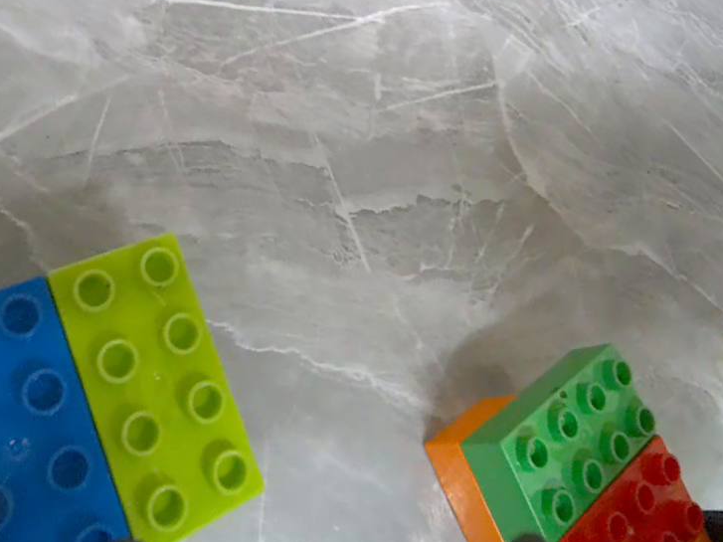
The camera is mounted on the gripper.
Prompt: Someone behind the camera has a finger on the lime brick at (160, 390). Should I tell them to slide it right or left to reach the dark blue brick at (11, 455)?
Response: left

Prompt: If a sheet slid horizontally across the camera's lens and covered the dark blue brick at (11, 455) before the lime brick at (160, 390), which side did it come in from, right or left?
Response: left

